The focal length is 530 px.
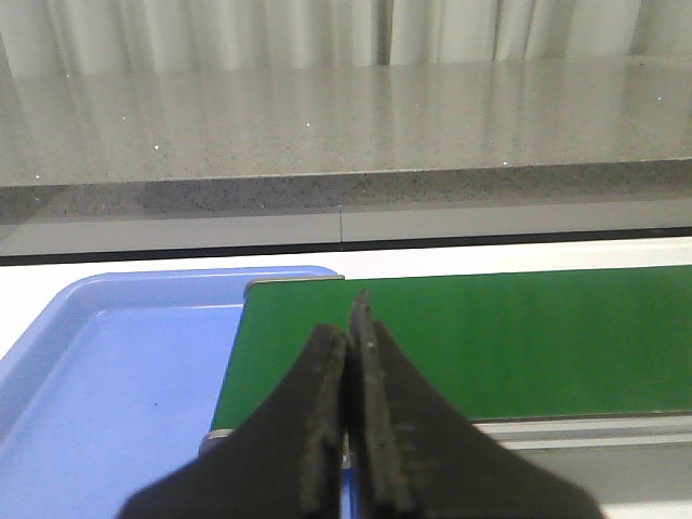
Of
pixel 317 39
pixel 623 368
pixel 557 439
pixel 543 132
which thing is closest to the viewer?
pixel 557 439

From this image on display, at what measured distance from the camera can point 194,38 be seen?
1105 millimetres

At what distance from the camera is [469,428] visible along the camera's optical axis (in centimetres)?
7.1

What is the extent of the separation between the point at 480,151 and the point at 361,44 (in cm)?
59.0

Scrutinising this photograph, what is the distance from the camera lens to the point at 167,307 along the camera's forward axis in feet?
1.680

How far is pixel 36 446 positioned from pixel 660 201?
0.629 metres

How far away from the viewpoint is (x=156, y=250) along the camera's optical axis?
610mm

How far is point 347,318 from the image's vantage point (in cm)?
37.9

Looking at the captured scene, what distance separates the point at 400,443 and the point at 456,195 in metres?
0.528

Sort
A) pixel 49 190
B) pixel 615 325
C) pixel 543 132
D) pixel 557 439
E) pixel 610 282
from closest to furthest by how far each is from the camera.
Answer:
1. pixel 557 439
2. pixel 615 325
3. pixel 610 282
4. pixel 49 190
5. pixel 543 132

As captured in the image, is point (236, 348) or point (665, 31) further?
point (665, 31)

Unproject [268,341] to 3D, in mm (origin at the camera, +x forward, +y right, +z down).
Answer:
(358, -53, 71)

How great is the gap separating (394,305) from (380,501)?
1.084 ft

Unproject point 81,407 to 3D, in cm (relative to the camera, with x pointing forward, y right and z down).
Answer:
(40.3, -20.0, 12.9)

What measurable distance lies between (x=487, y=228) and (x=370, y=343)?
1.730 ft

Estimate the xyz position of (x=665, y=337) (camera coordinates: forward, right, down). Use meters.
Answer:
(0.345, 0.206, 0.066)

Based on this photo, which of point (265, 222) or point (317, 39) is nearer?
point (265, 222)

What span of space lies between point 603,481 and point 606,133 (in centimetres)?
44.6

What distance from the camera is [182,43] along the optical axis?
43.65 inches

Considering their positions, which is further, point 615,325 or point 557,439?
point 615,325

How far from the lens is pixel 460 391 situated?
1.016 ft

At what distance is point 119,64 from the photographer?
1.118 meters

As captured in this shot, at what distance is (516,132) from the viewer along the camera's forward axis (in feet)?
2.156
